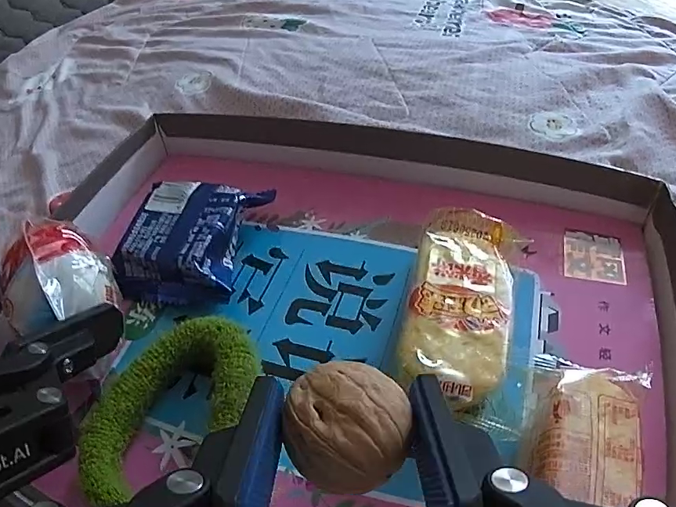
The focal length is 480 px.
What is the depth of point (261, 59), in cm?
37.5
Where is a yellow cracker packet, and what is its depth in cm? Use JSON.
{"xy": [460, 314], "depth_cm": 16.6}
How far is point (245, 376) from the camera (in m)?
0.16
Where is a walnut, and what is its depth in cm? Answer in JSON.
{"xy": [348, 428], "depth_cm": 10.3}
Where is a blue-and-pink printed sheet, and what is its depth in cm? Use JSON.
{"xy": [323, 283], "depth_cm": 21.3}
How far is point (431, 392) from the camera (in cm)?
10.6
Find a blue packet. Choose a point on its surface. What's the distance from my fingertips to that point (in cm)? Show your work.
Where the fingertips would meet: at (353, 398), depth ≈ 12.9 cm
Blue packet: at (189, 248), depth ≈ 20.2 cm
Ahead = object depth - fingertip depth = 20.2 - 12.9 = 7.3 cm
Right of the fingertips ≈ -7.0 cm
Down from the fingertips ≈ -4.4 cm
Straight-line distance = sqrt(ahead^2 + right^2 + down^2) = sqrt(7.3^2 + (-7.0)^2 + (-4.4)^2) = 11.0 cm
